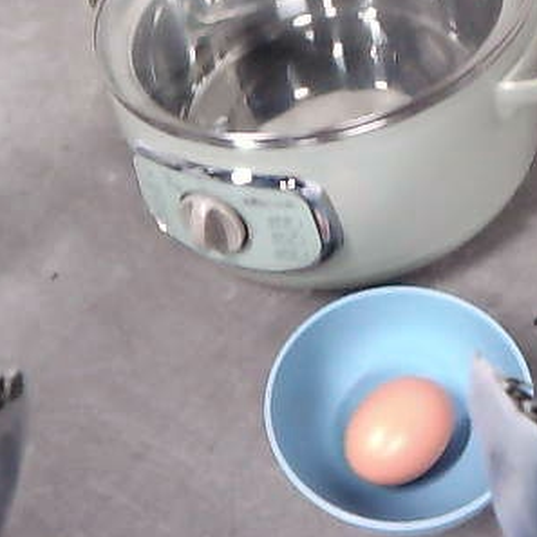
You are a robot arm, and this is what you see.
In this photo, which way must the blue bowl located at (373,337) travel vertically to reach the smooth oval egg: up or down?
Down
Looking at this image, is the smooth oval egg too wide for a gripper whose fingers open to 10 cm? Yes or no?
No
